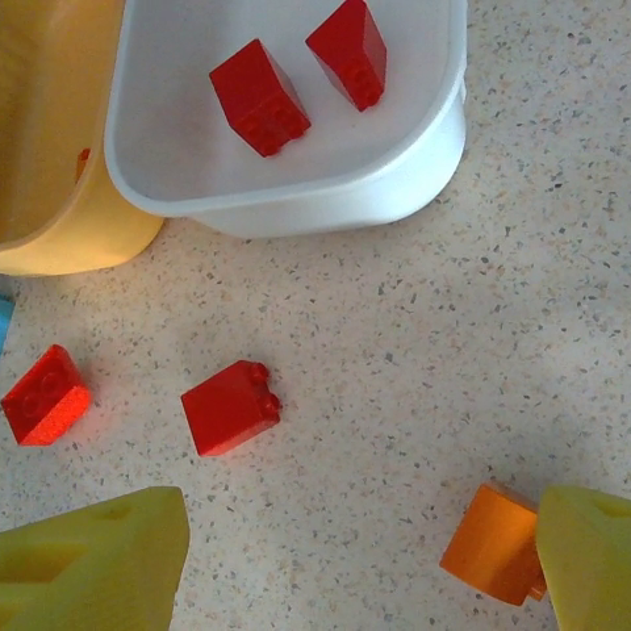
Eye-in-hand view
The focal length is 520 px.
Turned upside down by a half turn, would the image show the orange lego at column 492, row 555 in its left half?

yes

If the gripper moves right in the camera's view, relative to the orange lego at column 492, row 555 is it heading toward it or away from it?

toward it

